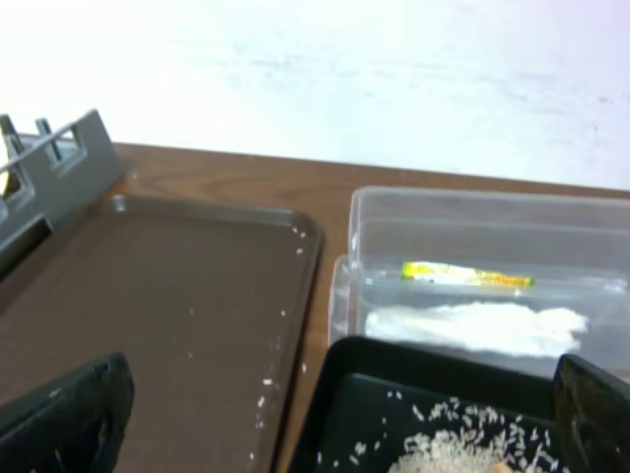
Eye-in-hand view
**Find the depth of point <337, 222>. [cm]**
53.3 centimeters

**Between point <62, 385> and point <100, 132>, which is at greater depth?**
Point <100, 132>

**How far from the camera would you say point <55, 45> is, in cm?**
62.4 centimeters

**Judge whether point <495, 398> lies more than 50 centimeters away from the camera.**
No

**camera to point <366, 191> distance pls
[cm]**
40.0 centimeters

